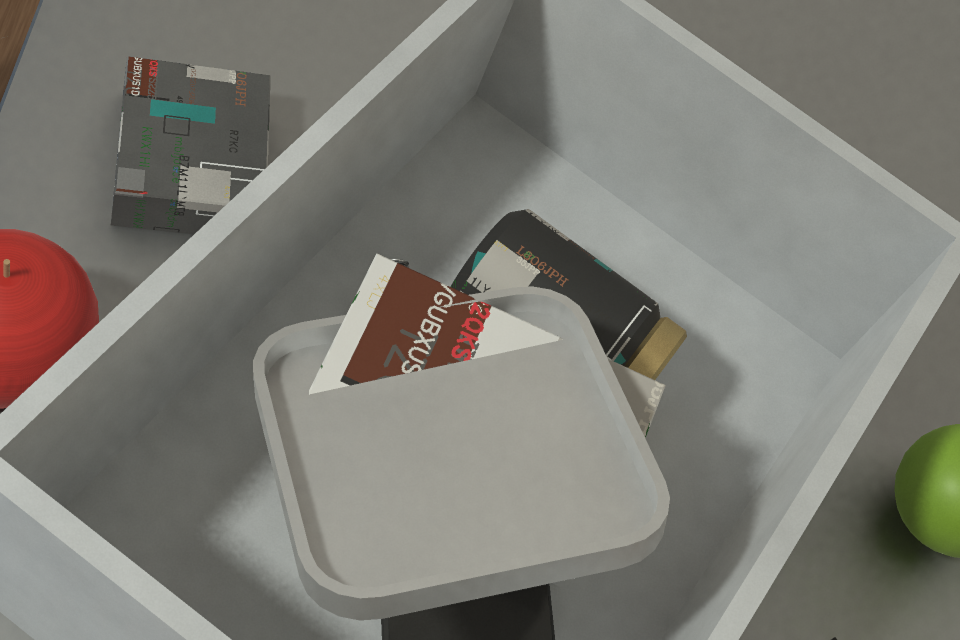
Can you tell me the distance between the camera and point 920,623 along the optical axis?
73.7 centimetres

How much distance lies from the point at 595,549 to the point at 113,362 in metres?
0.195

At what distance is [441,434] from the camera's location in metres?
0.596

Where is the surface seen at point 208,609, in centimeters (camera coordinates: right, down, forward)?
(-11.5, 12.2, 64.4)

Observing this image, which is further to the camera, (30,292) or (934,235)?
(934,235)

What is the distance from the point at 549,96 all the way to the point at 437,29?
0.407ft

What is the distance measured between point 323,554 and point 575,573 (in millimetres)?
91

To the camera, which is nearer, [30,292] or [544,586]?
[30,292]

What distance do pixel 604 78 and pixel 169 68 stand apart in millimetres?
215

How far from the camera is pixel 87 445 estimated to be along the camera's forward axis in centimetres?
62.0

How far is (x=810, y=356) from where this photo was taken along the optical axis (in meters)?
0.798

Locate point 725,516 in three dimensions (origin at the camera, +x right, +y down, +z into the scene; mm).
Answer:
(118, 94, 735)

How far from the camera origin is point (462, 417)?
23.72 inches

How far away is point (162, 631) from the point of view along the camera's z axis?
52.5cm

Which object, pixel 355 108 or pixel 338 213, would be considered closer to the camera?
pixel 355 108

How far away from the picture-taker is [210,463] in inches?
26.70

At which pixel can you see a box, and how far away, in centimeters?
[187,143], 73.1 centimeters

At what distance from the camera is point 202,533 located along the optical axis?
2.168ft
